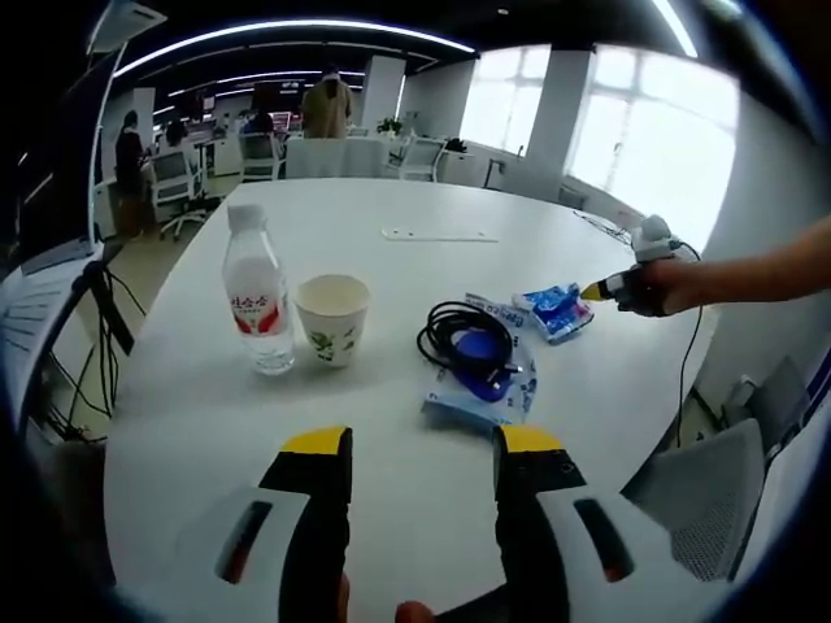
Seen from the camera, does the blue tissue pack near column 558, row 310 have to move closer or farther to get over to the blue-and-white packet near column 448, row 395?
closer
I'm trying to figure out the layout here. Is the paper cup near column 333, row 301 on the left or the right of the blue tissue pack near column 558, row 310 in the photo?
left
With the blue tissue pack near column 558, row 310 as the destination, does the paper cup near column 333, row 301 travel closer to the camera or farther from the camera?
farther
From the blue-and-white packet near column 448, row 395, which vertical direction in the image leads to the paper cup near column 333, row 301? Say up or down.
up
